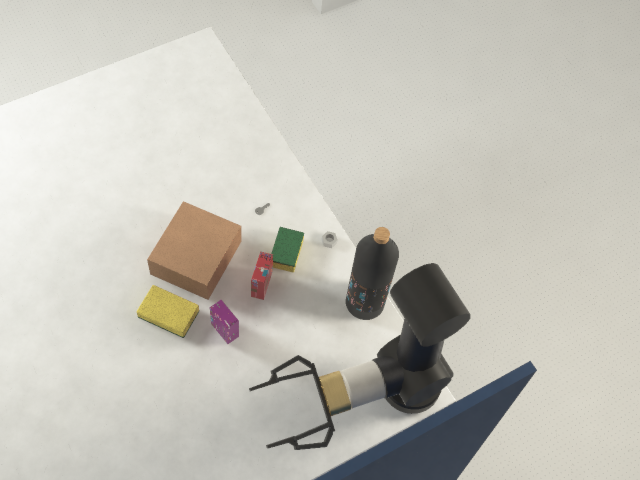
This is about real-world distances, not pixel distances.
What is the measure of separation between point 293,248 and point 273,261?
5.5 centimetres

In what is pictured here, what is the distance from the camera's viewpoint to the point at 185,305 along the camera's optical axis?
6.640 feet

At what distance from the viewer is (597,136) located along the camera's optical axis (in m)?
3.203

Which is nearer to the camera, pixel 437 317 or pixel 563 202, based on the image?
pixel 437 317

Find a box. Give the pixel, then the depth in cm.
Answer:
(224, 321), 194.8 cm

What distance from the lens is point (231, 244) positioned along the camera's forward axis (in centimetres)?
206.2

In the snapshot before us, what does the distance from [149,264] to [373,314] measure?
50.1 centimetres

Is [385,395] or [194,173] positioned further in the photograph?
[194,173]

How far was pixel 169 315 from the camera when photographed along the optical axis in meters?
2.010

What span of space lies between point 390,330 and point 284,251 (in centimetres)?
29.4

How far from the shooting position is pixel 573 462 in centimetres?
263.9

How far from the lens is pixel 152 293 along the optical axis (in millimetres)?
2033

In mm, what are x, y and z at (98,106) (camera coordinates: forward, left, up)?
(2299, 544, 328)

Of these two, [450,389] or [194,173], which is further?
[450,389]

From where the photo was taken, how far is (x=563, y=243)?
298.7 cm

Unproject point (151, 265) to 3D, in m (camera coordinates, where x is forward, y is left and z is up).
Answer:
(2.040, 0.367, -0.056)

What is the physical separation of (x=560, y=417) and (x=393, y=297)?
1.298 metres

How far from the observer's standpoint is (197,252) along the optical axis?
6.688 feet
